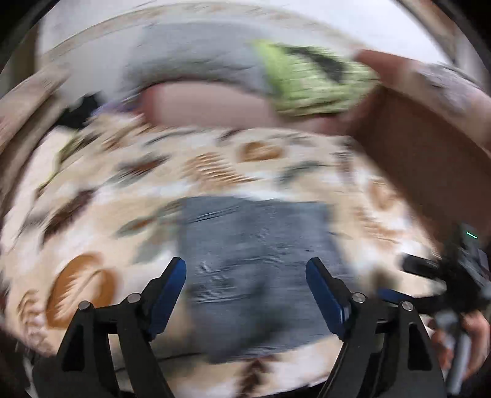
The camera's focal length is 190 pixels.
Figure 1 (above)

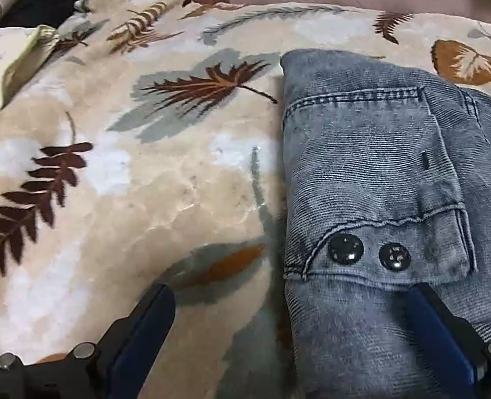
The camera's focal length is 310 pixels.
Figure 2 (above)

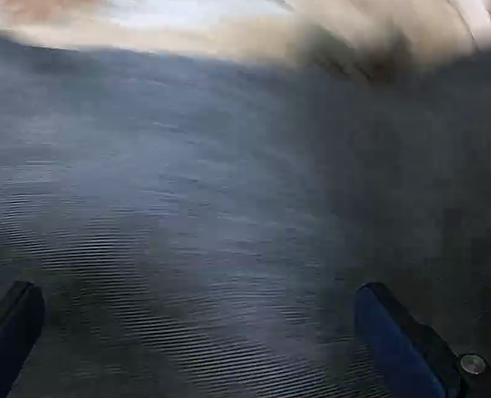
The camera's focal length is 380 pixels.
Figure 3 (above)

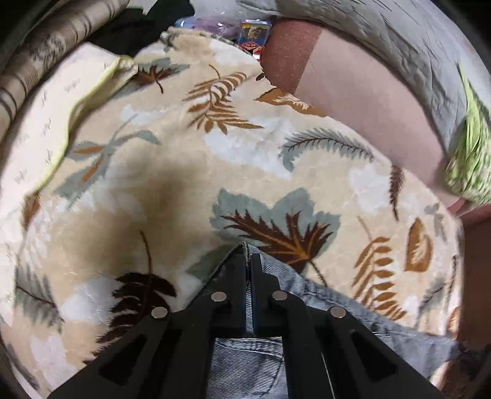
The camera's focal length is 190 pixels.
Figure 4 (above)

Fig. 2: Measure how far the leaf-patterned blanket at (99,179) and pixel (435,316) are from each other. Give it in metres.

~0.215 m

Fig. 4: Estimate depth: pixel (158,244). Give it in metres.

~0.151 m

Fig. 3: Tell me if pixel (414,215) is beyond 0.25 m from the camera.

no

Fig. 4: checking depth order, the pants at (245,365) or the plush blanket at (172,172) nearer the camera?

the pants

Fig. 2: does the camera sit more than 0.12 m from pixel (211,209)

yes

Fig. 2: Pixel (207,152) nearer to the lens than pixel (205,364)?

no

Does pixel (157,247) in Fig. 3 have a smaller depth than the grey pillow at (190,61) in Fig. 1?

yes

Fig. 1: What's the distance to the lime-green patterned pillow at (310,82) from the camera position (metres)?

~0.497 m

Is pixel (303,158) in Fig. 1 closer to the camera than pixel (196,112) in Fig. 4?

no

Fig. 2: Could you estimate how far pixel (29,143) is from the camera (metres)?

~0.208 m

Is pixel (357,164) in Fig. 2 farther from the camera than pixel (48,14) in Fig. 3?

no

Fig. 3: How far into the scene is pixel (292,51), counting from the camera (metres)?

~0.209 m

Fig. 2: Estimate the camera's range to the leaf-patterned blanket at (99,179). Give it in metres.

~0.206 m

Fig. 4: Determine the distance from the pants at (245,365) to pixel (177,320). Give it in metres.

~0.107 m

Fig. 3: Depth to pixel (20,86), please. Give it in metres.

~0.150 m

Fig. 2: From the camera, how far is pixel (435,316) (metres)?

~0.077 m

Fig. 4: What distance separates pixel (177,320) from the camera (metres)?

~0.062 m

